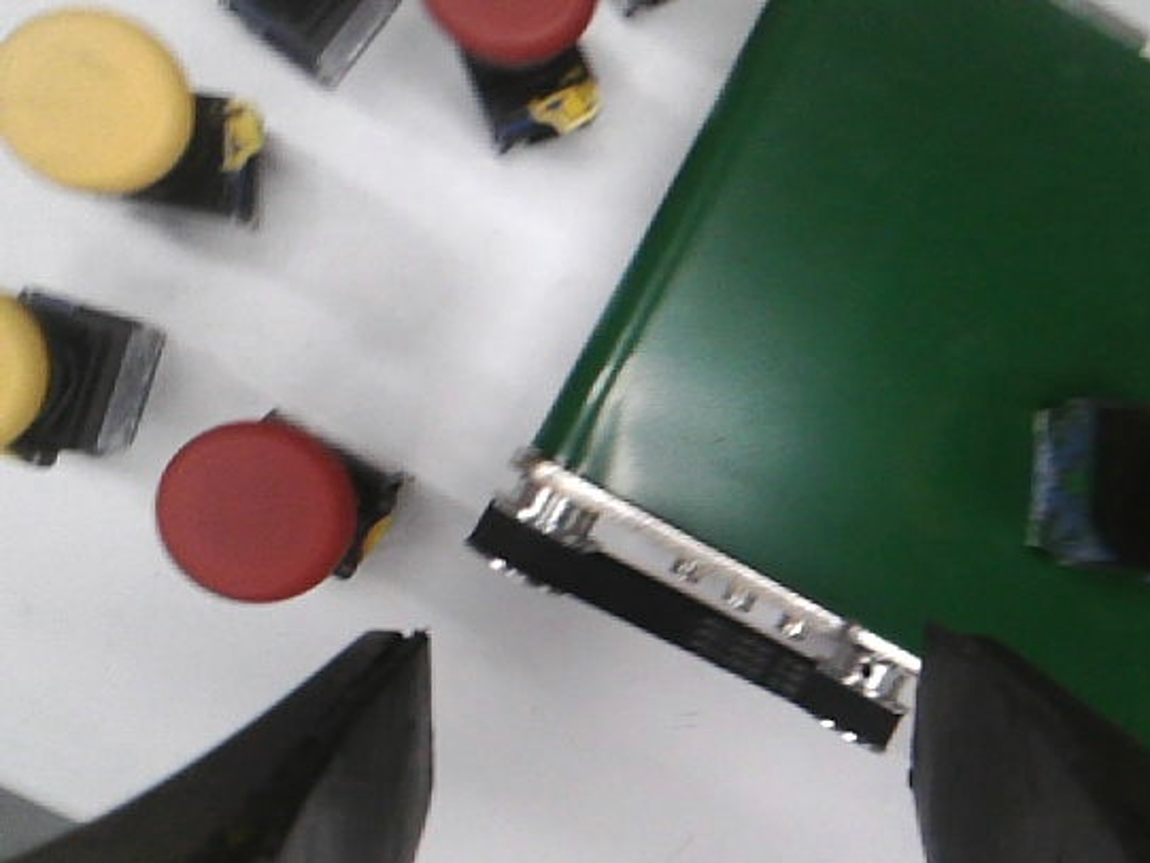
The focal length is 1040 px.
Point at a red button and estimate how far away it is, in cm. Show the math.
Position in the image: (258, 509)
Endpoints: (256, 421), (256, 600)
Span in pixels = 600 - 421 = 179 px
Physical span ~ 3.6 cm
Depth = focal length * physical span / span in pixels = 1040 * 3.6 / 179 = 20.9 cm
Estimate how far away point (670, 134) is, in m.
0.294
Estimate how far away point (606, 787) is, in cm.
30.1
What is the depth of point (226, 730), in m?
0.285
